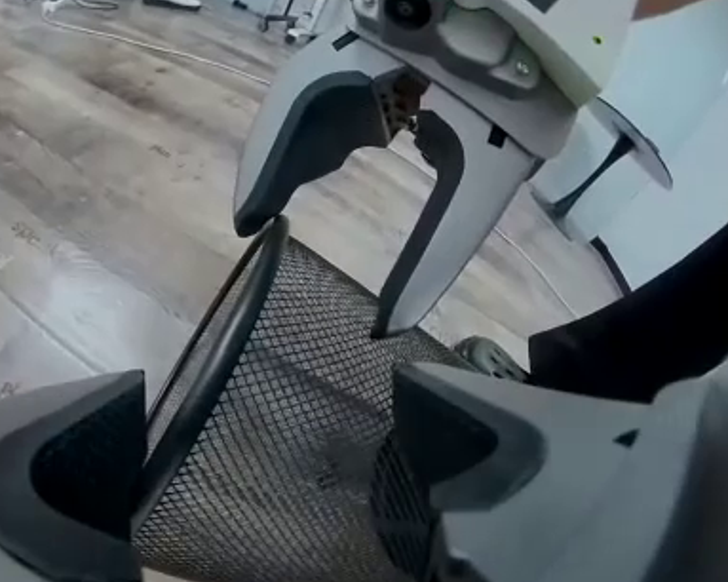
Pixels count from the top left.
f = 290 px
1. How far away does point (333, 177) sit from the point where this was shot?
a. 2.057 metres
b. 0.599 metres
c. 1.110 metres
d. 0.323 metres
b
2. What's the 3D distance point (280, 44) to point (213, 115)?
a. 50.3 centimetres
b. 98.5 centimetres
b
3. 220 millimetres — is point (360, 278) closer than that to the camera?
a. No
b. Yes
a
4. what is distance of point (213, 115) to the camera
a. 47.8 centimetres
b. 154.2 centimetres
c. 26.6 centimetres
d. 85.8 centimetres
a
